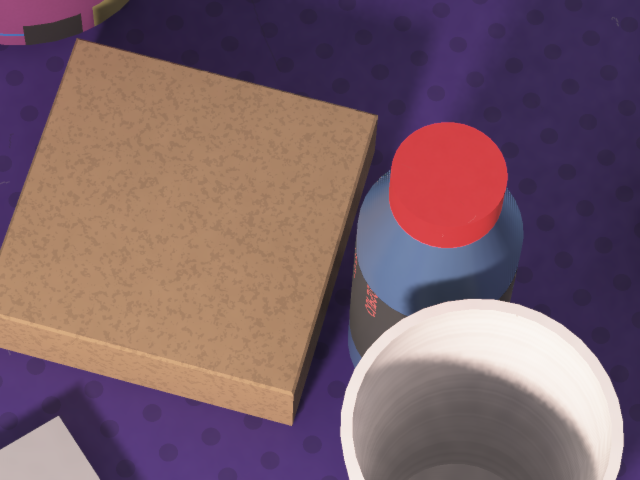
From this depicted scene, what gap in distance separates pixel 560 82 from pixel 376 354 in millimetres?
170

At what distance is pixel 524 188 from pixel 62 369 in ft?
0.493

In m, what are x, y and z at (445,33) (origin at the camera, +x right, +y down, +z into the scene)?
(0.039, -0.064, 0.827)

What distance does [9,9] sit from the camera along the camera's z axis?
0.795 metres

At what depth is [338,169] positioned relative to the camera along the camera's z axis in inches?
30.64

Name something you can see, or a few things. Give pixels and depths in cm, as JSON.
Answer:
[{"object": "bottle", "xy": [433, 232], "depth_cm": 68.1}]

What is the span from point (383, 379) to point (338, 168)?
101mm

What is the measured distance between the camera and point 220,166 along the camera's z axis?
77.8cm

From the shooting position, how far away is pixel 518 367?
0.710 meters

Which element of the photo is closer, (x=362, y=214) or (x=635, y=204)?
(x=362, y=214)

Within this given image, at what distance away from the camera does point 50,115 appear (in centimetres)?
78.4

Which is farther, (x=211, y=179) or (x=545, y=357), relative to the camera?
(x=211, y=179)

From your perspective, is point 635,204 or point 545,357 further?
point 635,204

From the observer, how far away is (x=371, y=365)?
68.2cm

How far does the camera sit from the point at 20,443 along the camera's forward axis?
2.484 ft

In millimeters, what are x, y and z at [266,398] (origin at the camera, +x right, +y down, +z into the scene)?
(-15, 45, 756)

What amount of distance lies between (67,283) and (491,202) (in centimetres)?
14.4

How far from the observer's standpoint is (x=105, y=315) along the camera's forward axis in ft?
2.484
